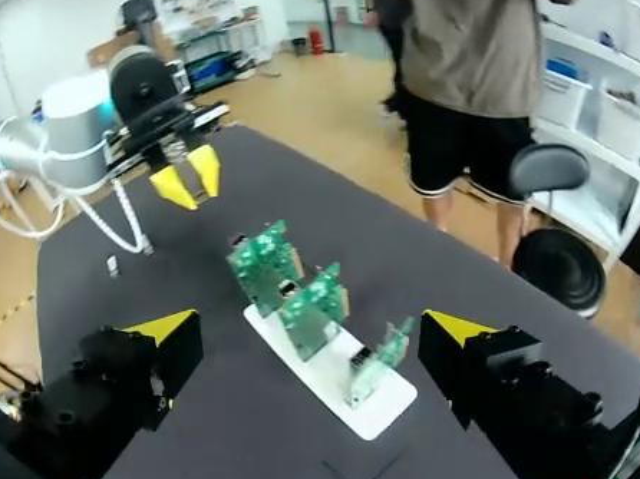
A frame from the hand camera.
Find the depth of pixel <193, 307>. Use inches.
16.0 in.
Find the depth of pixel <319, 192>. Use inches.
21.3 in.
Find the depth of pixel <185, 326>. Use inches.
3.9 in.
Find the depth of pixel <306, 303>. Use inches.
9.5 in.
